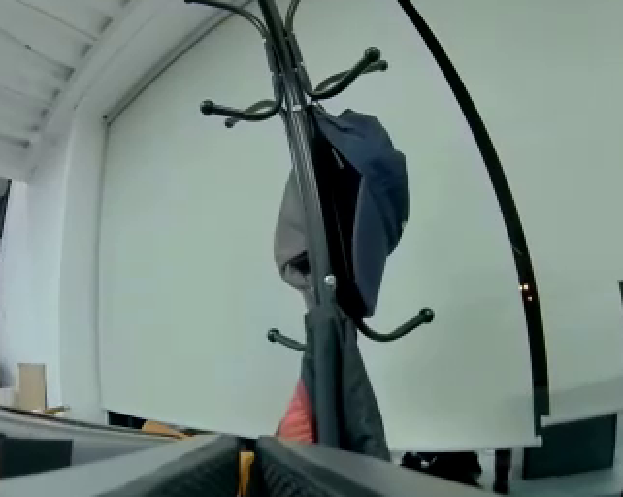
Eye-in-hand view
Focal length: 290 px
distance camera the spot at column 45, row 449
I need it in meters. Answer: 0.051
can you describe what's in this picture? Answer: a dark metal coat stand with curved hooks holds some dark and grey clothing in front of large pale blinds or panels, with the gripper's jaws at the bottom edge.
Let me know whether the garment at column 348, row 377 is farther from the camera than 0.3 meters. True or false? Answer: false
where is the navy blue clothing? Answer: hanging on the coat stand
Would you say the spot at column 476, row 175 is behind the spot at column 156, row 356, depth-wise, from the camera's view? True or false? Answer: false
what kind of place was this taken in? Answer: an indoor room with pale walls
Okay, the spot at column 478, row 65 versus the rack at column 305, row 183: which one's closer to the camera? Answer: rack at column 305, row 183
